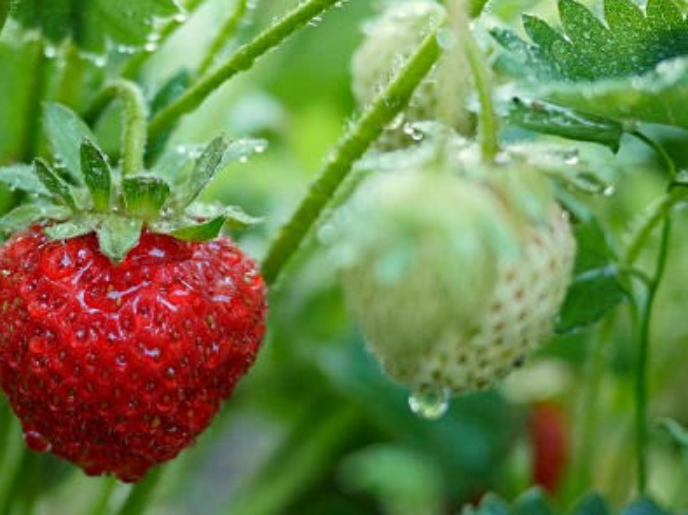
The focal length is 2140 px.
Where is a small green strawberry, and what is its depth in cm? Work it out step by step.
Pixel: (453, 271)
Opposite edges: (376, 357), (542, 175)
Size in the image = √((542 - 376)² + (357 - 175)²) = 246 px
True size ≈ 2.2 cm
Distance from the camera = focal length × true size / size in the image = 2140 × 2.2 / 246 = 19.1 cm
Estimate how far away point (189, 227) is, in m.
0.226
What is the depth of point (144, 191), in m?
0.226
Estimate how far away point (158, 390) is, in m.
0.224
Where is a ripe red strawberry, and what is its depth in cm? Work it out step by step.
Pixel: (119, 301)
Opposite edges: (116, 475), (130, 88)
Size in the image = √((130 - 116)² + (475 - 88)²) = 387 px
True size ≈ 4.1 cm
Distance from the camera = focal length × true size / size in the image = 2140 × 4.1 / 387 = 22.7 cm
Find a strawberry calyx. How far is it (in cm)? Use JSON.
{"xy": [121, 184], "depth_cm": 23.0}
